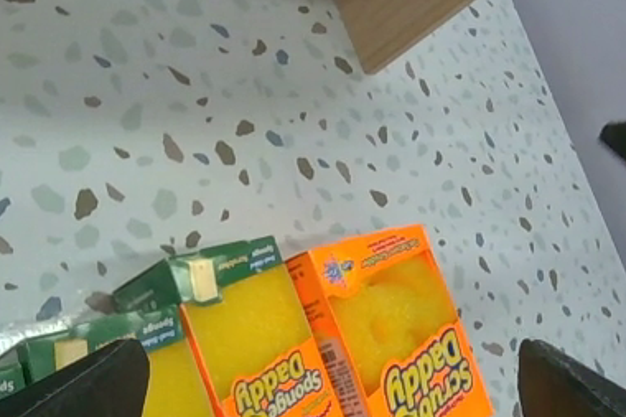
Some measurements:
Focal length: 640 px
Q1. Is a 61 mm forward movement of the gripper going to undershoot the orange pack seen at (381, 312) with the fingertips?
A1. yes

Q2. Is the gripper on the left-hand side of the orange pack seen at (381, 312)?
A2. yes

Q3. Would the sponge pack seen at (279, 414) need to travel left to come in line with the gripper, which stays still?
A3. no

Q4. Toward the orange pack seen at (381, 312) in the image: is the sponge pack seen at (279, 414) moved up or down?
A4. up

Q5. With a forward move of 40 mm, do the fingertips end up short of where they'd be level with the sponge pack seen at (279, 414)?
A5. yes

